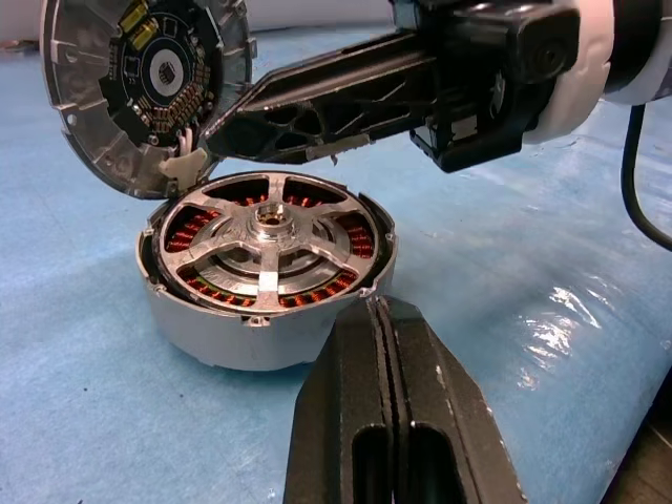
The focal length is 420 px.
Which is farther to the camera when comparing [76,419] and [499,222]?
[499,222]

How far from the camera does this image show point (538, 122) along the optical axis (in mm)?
133

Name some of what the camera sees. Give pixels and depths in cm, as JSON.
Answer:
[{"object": "silver motor housing", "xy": [247, 331], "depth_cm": 13.1}, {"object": "lid", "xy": [142, 88], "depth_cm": 13.8}, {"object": "spoked rotor", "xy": [268, 236], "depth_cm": 15.1}]

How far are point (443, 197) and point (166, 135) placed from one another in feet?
0.609

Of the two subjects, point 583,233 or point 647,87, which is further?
point 583,233

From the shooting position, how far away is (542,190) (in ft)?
0.996

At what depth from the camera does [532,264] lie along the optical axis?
229 millimetres

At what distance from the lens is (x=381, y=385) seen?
0.220 ft

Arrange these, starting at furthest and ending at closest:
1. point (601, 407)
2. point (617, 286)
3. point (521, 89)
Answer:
point (617, 286)
point (601, 407)
point (521, 89)

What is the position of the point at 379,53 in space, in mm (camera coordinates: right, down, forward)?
(12, -60, 121)

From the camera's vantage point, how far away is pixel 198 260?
0.469 ft

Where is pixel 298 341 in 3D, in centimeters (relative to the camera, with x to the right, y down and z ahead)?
(-1.3, 2.8, 13.8)

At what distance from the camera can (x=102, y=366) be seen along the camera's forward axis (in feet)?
0.499

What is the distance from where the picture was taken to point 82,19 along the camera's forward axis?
0.372 feet

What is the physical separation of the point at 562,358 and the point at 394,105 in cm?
13.0

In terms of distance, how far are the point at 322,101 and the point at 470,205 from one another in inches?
7.25

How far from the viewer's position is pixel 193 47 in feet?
0.489

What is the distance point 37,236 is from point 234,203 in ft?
0.402
